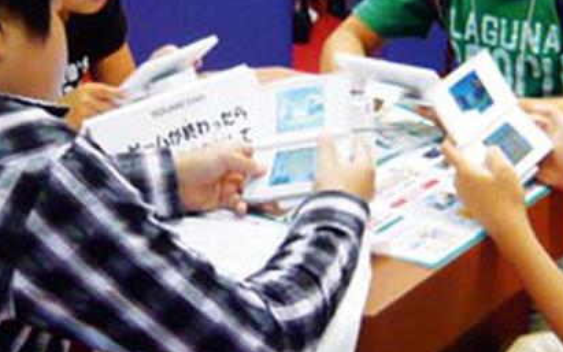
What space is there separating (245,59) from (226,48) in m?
0.06

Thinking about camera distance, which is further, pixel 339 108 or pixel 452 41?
pixel 452 41

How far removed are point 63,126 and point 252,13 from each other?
232cm

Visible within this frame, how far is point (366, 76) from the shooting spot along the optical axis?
1.54 meters

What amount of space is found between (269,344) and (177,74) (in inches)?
24.3

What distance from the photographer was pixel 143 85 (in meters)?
1.55

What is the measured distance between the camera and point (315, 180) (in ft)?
4.16

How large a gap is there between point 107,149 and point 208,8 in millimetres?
1907

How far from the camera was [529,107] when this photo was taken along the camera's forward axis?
1444mm

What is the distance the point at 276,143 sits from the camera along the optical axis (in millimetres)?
1367

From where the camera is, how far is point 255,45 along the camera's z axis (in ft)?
10.9

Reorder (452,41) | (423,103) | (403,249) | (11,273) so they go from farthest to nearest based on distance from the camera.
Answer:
1. (452,41)
2. (423,103)
3. (403,249)
4. (11,273)

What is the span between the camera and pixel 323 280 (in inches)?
42.7

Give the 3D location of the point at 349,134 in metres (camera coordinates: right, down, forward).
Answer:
(0.08, -0.05, 1.35)

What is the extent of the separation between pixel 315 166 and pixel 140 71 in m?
0.34

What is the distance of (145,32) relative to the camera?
324 cm

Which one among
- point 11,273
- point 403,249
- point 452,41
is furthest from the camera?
point 452,41

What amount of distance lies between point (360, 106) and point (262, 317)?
0.51 meters

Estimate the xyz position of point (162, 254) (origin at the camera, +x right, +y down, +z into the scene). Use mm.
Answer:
(-97, 63, 976)

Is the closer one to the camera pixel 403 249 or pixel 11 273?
pixel 11 273

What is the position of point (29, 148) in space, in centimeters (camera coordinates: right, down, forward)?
(-20, -2, 94)

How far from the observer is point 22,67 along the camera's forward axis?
104cm
